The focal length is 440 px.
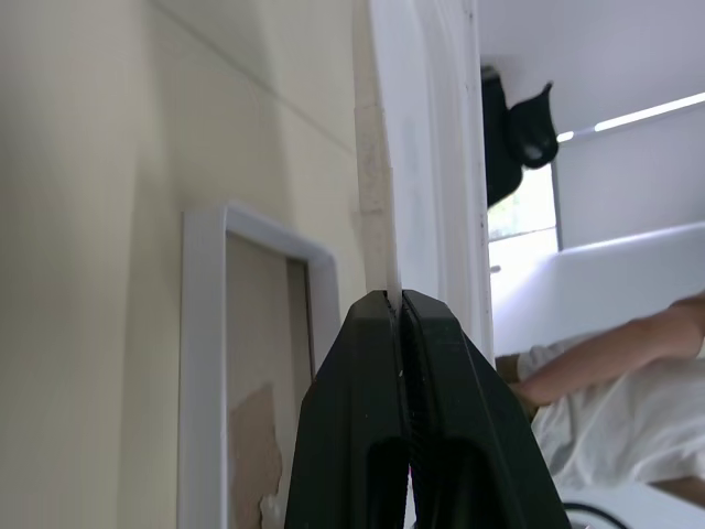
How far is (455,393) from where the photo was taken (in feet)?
0.207

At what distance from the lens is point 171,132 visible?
206mm

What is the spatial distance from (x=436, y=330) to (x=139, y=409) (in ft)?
0.440

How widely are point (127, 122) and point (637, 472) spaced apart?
1.039m

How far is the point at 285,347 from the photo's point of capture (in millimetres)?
252

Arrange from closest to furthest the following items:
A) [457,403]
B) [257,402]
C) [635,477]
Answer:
[457,403] → [257,402] → [635,477]

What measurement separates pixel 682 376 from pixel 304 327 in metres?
0.891

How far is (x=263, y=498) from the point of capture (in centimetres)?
20.3

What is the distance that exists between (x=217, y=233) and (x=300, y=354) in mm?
99

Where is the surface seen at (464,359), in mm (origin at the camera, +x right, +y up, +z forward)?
(17, -15, 69)

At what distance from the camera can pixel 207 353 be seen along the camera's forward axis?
0.183 meters

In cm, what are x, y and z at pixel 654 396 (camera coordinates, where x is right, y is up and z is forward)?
(59.1, -25.6, 84.3)

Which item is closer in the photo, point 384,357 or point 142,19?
point 384,357

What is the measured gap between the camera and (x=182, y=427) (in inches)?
6.93

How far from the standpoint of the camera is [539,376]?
2.839ft

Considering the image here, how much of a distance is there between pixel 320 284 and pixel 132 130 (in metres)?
0.150

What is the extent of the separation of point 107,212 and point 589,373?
904 mm

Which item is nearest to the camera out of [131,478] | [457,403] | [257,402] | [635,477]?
[457,403]

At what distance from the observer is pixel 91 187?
6.37 inches

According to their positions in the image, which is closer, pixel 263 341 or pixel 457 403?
pixel 457 403

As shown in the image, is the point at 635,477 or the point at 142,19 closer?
the point at 142,19

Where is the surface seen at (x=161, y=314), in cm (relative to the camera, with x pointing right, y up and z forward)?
(-7.9, -2.0, 17.8)

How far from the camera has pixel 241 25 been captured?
0.285 meters
